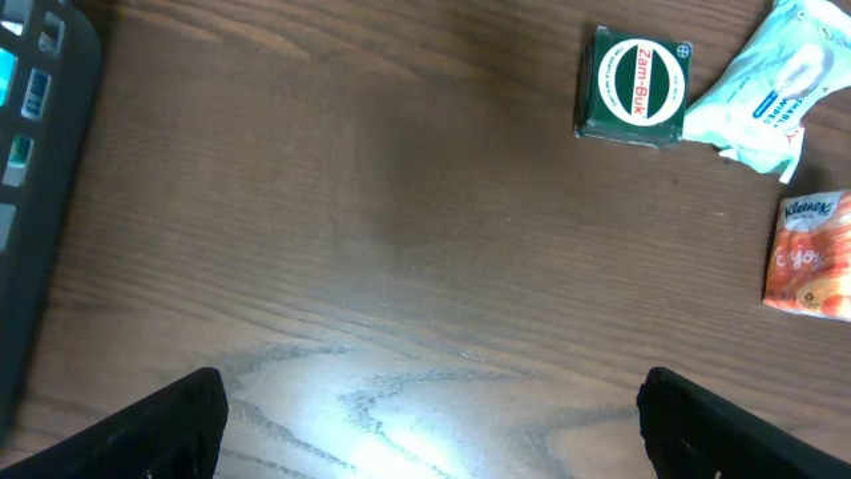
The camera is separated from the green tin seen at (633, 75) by 26.5 cm.
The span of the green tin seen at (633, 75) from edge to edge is 6.4 cm.
